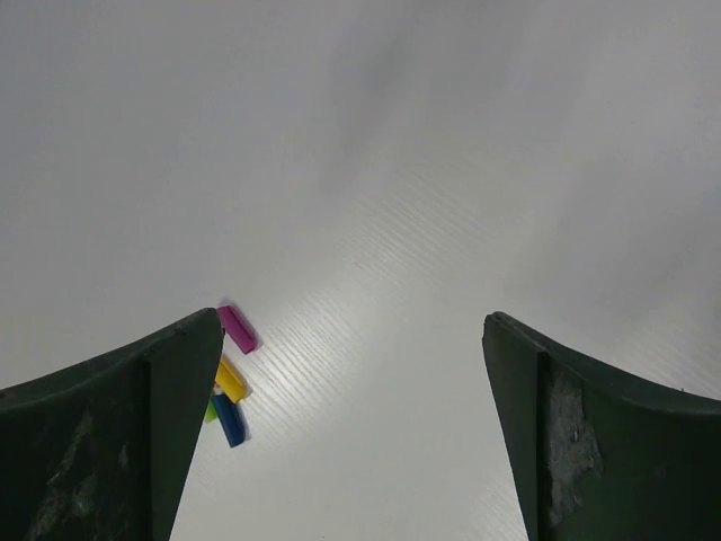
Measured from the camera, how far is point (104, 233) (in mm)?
386

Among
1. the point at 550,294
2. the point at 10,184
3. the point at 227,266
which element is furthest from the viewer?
the point at 10,184

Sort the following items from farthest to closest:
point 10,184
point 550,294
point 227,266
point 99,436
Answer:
point 10,184, point 227,266, point 550,294, point 99,436

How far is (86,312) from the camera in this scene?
0.396m

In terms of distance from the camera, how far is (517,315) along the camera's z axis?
0.266 meters

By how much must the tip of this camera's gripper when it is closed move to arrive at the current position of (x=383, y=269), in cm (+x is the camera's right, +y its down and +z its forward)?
(1.3, -1.5, 14.6)

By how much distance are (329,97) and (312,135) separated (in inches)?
1.12

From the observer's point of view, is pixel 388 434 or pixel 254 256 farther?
pixel 254 256

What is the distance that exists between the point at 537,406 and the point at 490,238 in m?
0.180

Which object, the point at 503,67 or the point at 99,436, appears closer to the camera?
the point at 99,436

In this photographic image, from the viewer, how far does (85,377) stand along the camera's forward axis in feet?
0.291

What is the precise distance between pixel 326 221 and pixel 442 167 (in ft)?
0.287

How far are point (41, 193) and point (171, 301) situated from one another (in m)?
0.188

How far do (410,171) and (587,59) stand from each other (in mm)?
119

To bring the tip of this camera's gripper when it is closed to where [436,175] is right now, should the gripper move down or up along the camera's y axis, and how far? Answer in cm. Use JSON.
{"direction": "up", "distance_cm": 7.5}

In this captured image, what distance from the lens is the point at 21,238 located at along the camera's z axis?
426mm

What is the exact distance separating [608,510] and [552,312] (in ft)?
0.648

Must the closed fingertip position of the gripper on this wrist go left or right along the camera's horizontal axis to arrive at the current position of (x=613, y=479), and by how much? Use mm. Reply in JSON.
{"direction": "right", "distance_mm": 43}

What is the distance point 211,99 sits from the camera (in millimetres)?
343

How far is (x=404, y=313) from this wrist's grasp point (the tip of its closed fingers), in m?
0.144

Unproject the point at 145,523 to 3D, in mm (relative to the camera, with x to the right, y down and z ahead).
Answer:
(-51, 58, 100)

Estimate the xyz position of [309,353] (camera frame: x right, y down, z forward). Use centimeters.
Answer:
(-4.3, 6.1, 31.5)

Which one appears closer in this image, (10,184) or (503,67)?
(503,67)

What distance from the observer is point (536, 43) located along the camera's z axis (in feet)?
0.852

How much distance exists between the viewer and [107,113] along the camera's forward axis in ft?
1.257

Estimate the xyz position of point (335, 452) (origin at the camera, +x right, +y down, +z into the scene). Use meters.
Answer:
(-0.024, 0.130, 0.309)

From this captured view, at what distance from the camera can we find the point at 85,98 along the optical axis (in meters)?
0.393
